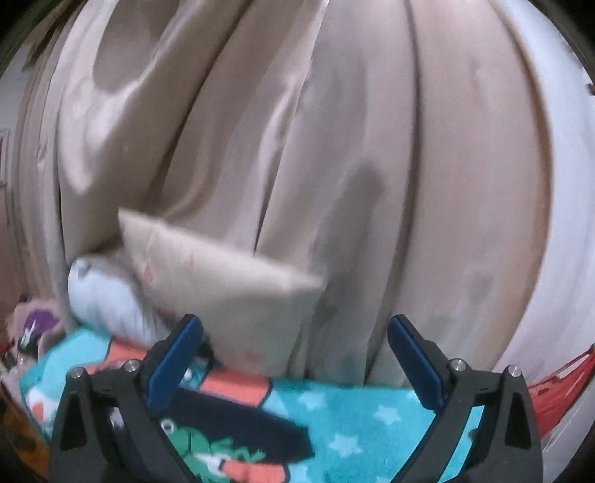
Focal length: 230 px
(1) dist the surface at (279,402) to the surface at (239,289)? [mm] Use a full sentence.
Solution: The straight-line distance between the surface at (279,402) and the surface at (239,289) is 260 millimetres.
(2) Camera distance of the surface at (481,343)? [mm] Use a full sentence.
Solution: The surface at (481,343) lies at roughly 366 millimetres from the camera.
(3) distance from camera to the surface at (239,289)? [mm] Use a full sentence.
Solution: Along the camera's viewing axis, the surface at (239,289) is 298 millimetres out.
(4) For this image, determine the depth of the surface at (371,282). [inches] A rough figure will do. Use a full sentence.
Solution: From where the picture was taken, the surface at (371,282) is about 14 inches away.
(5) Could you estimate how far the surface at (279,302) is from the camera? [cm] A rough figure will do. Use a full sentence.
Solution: Relative to the camera, the surface at (279,302) sits at a depth of 30 centimetres.
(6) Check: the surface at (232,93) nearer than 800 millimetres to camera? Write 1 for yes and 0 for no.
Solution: 1
